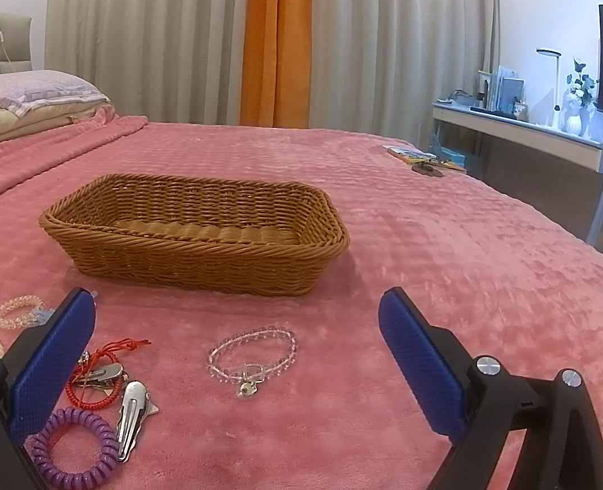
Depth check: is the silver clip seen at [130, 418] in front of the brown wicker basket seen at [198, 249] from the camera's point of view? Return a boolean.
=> True
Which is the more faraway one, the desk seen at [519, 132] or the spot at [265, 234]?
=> desk seen at [519, 132]
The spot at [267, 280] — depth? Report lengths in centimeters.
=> 30.3
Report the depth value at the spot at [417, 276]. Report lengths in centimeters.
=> 37.7
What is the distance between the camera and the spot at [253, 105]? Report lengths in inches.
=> 77.6
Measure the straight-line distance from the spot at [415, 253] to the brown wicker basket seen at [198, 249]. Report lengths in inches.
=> 11.1
